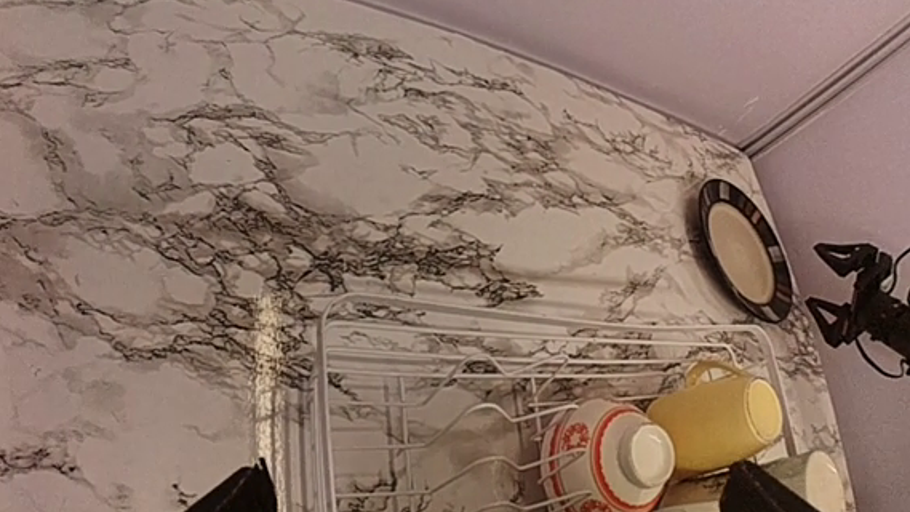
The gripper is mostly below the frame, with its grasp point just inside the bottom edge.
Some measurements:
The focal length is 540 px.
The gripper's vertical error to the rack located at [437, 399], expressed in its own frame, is 19 centimeters down.
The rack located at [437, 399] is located 30 centimeters from the end effector's fingertips.
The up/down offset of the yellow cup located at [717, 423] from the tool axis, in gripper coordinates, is 21 centimeters down.
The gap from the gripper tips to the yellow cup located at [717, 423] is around 35 centimeters.
